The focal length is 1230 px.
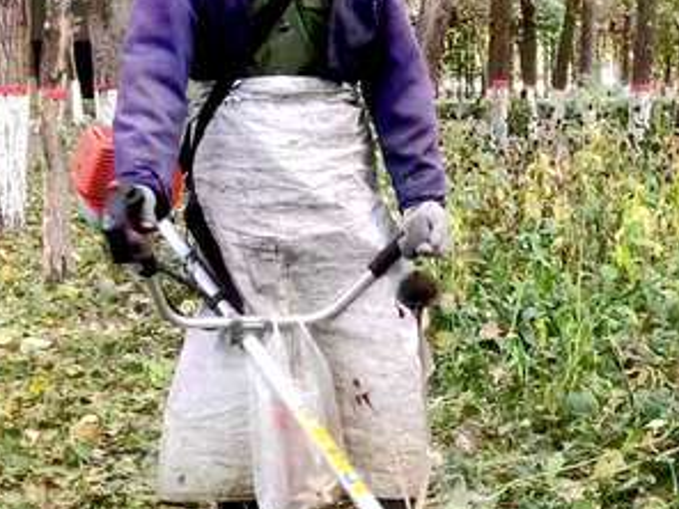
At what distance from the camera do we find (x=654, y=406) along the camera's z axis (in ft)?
14.3

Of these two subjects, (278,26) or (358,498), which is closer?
(358,498)

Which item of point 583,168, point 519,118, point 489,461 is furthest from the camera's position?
point 519,118

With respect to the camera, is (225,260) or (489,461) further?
(489,461)

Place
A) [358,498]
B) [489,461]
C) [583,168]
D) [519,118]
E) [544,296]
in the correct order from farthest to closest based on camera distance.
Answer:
1. [519,118]
2. [583,168]
3. [544,296]
4. [489,461]
5. [358,498]

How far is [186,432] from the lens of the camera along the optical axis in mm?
3518

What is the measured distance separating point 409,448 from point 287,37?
119 centimetres

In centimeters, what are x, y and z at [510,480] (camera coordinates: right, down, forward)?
(59, 78, 422)

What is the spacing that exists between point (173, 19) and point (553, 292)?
2.58 m

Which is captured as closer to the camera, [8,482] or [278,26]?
[278,26]

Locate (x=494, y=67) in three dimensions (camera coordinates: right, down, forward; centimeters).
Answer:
(223, -270, 1759)

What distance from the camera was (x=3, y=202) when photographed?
10.9m

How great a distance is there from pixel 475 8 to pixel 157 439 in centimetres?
2710

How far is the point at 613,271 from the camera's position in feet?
17.5

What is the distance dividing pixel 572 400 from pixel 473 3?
88.8ft

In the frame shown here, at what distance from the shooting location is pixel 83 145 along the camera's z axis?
3.75 m

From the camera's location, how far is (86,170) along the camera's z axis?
3.70m

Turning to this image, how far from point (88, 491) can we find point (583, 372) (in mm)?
1890

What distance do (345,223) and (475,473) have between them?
3.92 ft

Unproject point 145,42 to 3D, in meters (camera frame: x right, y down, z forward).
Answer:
(-0.51, -0.56, 3.32)

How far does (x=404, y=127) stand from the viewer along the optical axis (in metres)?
3.52

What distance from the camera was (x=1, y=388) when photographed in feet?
19.9

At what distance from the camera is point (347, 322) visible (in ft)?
11.4
